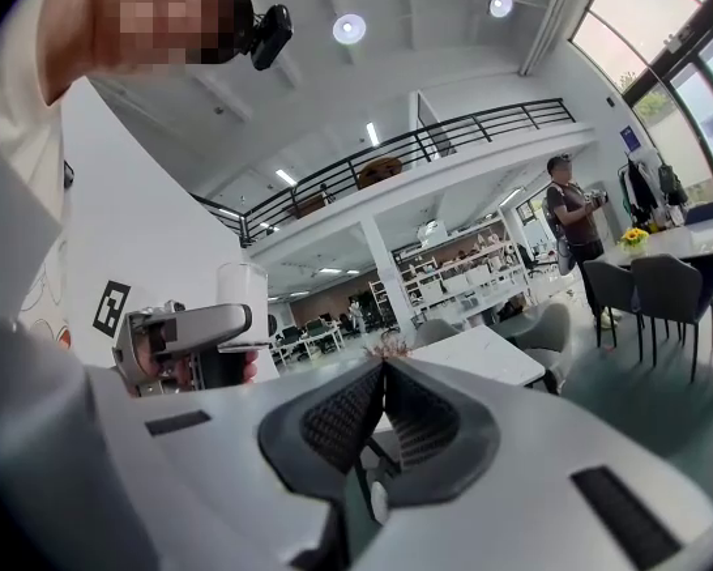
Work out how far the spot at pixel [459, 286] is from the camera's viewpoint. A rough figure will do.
Roughly 2.8 m
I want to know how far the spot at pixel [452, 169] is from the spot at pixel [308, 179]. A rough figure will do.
Roughly 2.7 m
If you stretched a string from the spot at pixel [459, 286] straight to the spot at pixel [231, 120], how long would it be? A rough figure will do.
Roughly 5.8 m
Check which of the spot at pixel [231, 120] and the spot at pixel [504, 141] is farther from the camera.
The spot at pixel [231, 120]
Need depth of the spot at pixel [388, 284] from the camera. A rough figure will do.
Roughly 3.0 m
